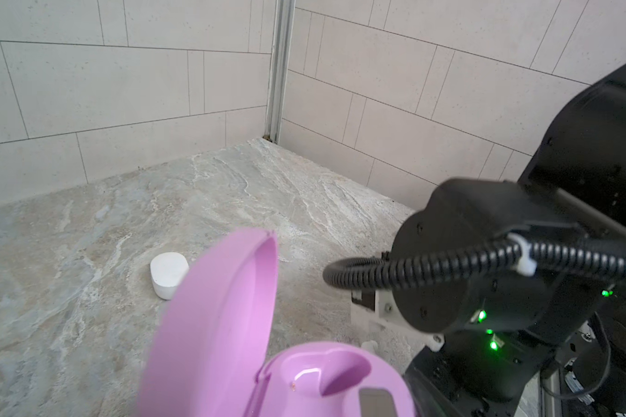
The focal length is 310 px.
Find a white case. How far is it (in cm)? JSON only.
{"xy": [167, 273], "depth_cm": 37.3}
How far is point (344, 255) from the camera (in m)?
0.511
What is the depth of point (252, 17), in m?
0.714
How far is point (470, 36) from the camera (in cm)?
59.2
